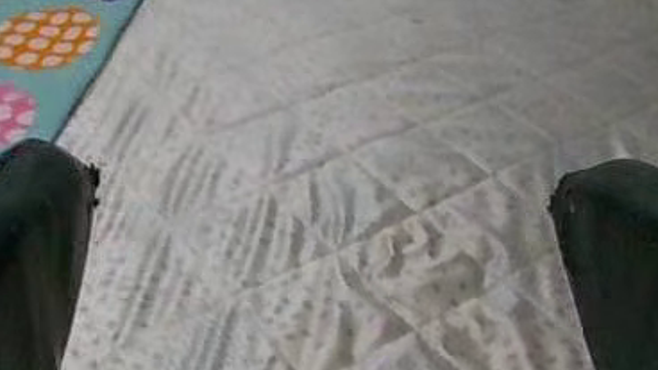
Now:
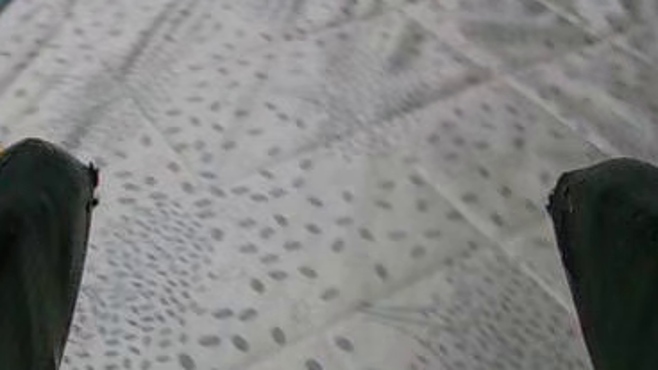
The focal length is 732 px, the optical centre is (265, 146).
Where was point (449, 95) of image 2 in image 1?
out of view
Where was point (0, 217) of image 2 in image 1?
on the gripper
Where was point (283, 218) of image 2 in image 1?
out of view
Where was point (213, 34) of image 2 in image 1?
out of view
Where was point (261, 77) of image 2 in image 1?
out of view
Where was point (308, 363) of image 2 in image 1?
out of view
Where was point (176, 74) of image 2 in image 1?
out of view
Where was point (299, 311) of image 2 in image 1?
out of view
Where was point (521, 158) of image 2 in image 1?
out of view
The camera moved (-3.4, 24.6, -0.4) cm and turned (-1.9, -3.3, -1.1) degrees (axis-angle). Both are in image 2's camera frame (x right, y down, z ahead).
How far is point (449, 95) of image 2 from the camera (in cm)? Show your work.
Same point in image 1: out of view, so can't triangulate
Depth by eye ≈ 43.3 cm
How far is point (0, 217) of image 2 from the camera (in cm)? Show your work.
Same point in image 1: it moves with the camera, so can't triangulate
Depth by eye ≈ 7.3 cm
